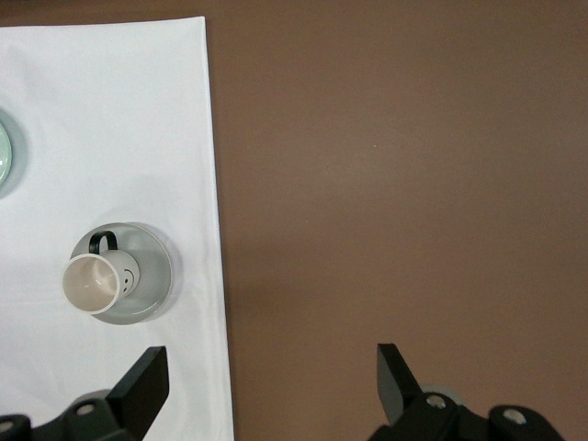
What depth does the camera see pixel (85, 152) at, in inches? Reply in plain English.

Pixel (85, 152) appears at a camera distance of 24.7 inches.

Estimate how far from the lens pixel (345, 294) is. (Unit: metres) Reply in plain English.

Pixel (345, 294) is at a depth of 0.639 metres.

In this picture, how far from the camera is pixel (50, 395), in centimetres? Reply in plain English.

In camera coordinates, pixel (50, 395) has a depth of 65.7 centimetres.

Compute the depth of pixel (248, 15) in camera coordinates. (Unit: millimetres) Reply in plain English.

Pixel (248, 15) is at a depth of 610 millimetres.

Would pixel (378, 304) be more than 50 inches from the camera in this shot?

nope

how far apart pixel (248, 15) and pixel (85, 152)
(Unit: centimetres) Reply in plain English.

Going straight from pixel (248, 15) to pixel (85, 152) covers 37.5 centimetres.

